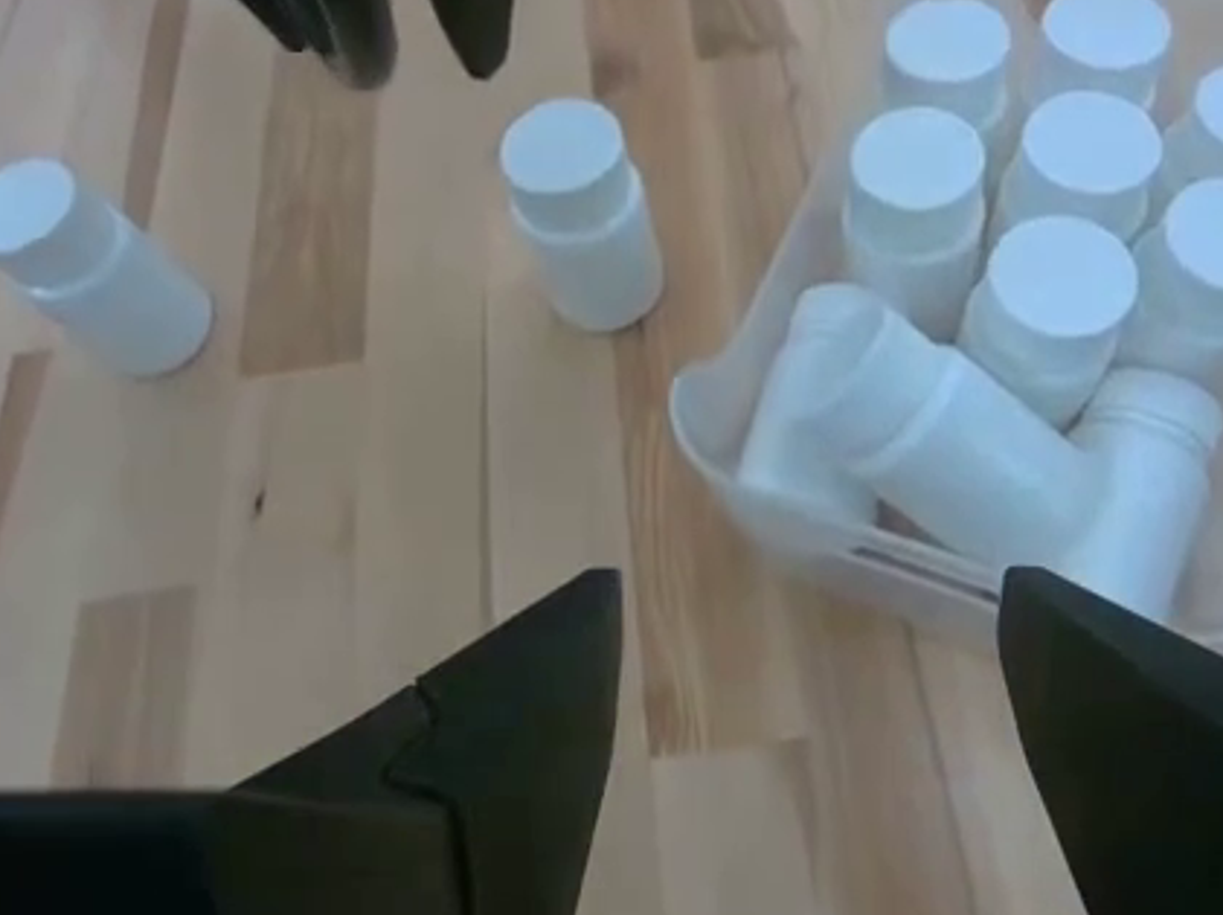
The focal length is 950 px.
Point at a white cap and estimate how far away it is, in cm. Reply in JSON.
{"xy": [39, 228], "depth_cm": 27.4}
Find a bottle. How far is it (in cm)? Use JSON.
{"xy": [91, 271], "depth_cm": 28.9}
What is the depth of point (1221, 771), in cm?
6.6
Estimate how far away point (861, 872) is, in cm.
24.4
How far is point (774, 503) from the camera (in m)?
0.253
